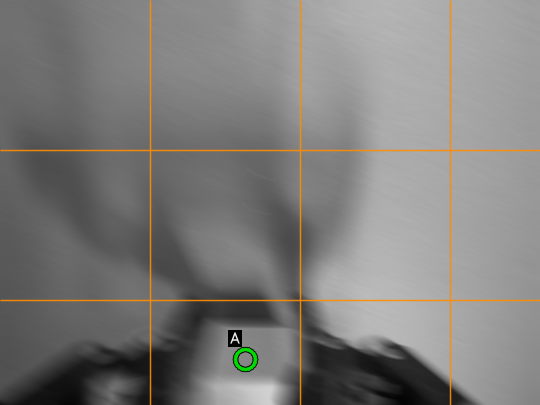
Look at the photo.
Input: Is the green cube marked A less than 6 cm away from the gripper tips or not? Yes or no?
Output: Yes
